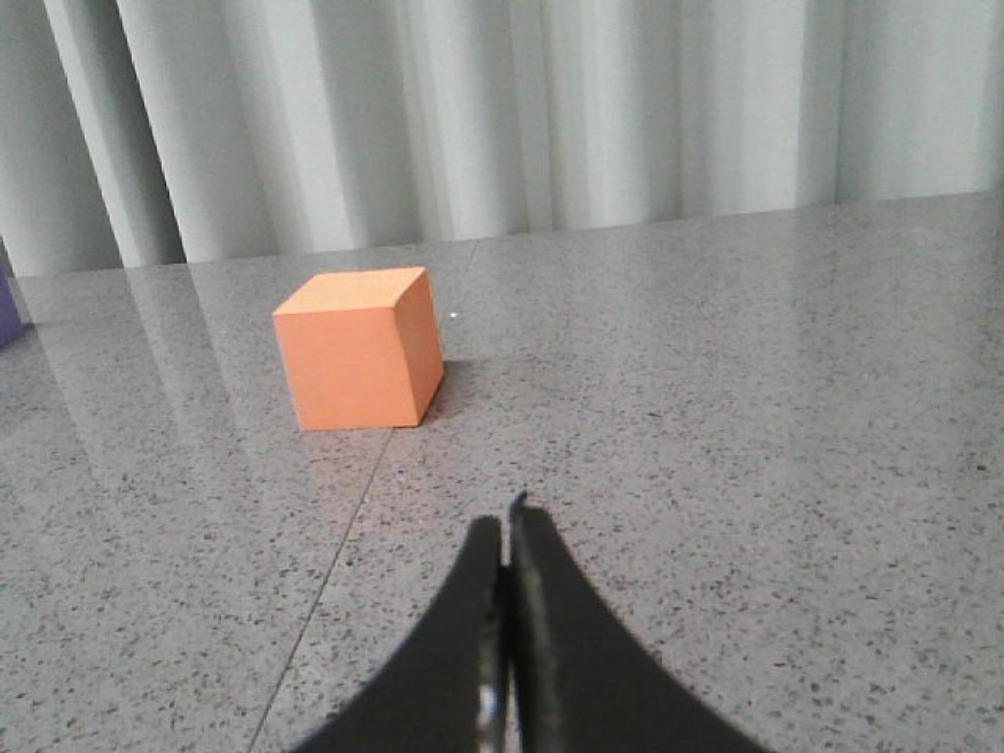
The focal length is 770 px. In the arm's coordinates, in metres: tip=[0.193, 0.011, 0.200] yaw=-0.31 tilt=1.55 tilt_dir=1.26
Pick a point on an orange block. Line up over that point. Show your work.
Orange block: pixel (358, 347)
Where the gripper would land: below the image
Gap right in the image ≈ -0.075 m
Gap up in the image ≈ 0.238 m
Image right, in the arm's axes = (cos(yaw), sin(yaw)) = (cos(-0.31), sin(-0.31)) = (0.952, -0.305)
Image up, in the arm's axes = (-sin(yaw), cos(yaw)) = (0.305, 0.952)
Move = gap right · image right + gap up · image up = -0.075 · (0.952, -0.305) + 0.238 · (0.305, 0.952) = (0.001, 0.249) m
Goal = tip + move = (0.193, 0.011) + (0.001, 0.249) = (0.194, 0.260) m
Distance to move = √(0.001² + 0.249²) = 0.249 m
Lined up already (within 0.02 m)? 0.249 ≥ 0.02, so no
